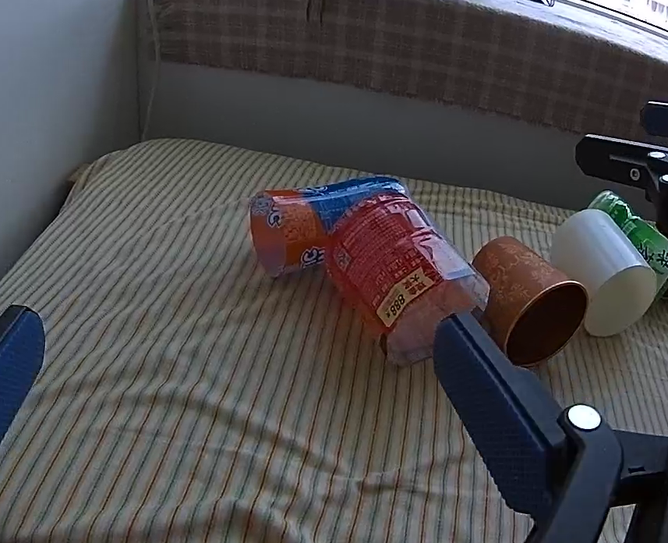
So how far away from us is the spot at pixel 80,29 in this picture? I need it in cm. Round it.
41 cm
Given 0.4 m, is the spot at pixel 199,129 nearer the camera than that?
nope
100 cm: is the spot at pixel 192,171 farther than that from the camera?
nope
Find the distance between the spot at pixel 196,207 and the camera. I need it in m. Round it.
0.41 m
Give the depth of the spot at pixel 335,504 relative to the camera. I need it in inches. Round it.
9 in
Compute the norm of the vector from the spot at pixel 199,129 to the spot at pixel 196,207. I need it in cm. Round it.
24 cm
